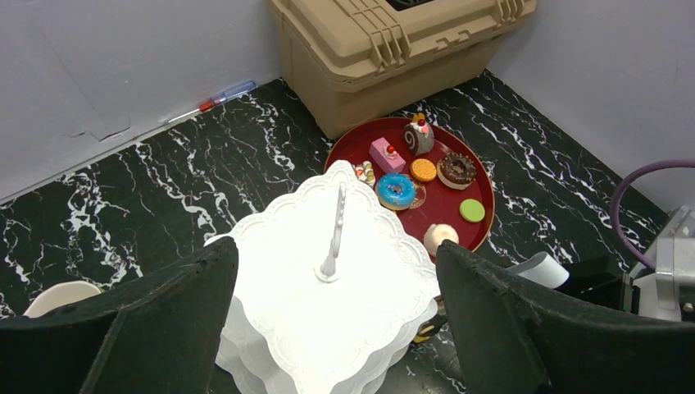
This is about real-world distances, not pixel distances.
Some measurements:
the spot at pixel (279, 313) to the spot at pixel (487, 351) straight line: 19.4cm
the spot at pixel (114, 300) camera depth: 8.0cm
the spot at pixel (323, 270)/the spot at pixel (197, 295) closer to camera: the spot at pixel (197, 295)
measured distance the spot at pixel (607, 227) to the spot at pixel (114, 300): 79.3cm
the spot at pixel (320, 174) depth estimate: 63.4cm
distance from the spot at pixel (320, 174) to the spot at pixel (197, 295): 53.3cm
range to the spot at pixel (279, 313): 26.4cm
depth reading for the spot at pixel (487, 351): 9.6cm
